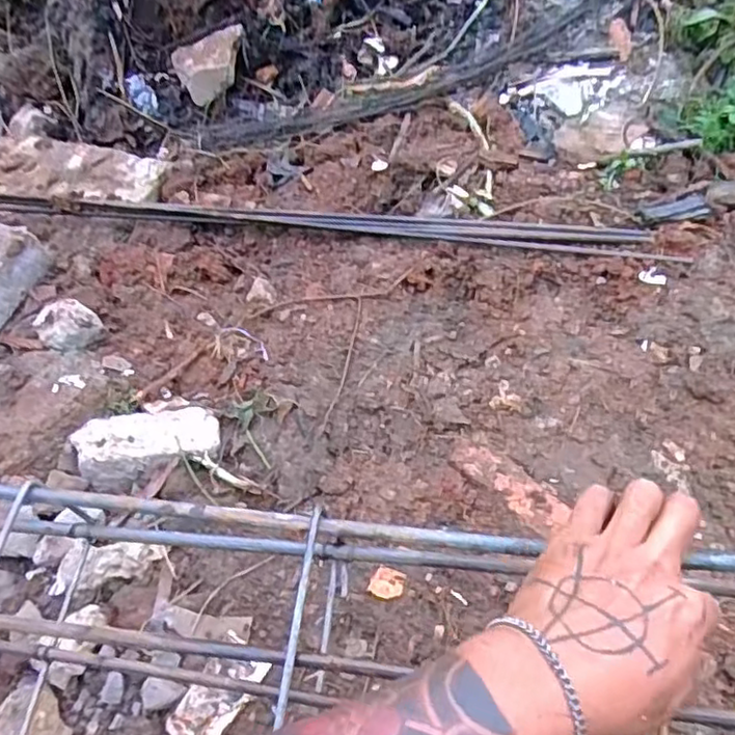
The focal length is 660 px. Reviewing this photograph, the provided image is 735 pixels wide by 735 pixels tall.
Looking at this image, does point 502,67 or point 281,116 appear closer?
point 502,67

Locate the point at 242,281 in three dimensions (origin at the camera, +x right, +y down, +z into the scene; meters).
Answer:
(-0.177, -0.121, 0.936)

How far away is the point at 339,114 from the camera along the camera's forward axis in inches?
43.92

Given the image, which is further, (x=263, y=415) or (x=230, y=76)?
(x=230, y=76)

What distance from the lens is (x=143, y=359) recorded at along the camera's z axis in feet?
2.853

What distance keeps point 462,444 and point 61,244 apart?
0.720 metres

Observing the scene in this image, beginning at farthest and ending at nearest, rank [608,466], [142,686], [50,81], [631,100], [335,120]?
[50,81], [335,120], [631,100], [608,466], [142,686]

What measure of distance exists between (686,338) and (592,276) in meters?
0.135

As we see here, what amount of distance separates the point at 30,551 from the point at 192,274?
423 mm

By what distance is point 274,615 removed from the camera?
0.629 meters

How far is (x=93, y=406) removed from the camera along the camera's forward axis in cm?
80.2

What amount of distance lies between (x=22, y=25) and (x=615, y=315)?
149.0cm

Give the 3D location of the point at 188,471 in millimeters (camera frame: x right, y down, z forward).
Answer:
(-195, 114, 721)

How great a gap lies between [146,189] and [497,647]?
101.6 cm

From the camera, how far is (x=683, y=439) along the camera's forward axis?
2.345 feet

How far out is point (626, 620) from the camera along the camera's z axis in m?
0.283

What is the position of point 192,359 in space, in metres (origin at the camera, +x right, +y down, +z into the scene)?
(-0.224, -0.010, 0.846)

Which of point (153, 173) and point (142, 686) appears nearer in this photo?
point (142, 686)

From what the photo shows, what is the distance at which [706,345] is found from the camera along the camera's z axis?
2.504 ft

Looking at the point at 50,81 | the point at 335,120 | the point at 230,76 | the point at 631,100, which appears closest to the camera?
the point at 631,100

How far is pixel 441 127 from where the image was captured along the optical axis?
1033 millimetres

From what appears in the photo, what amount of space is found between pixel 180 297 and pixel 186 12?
28.42 inches

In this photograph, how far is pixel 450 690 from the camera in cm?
25.5
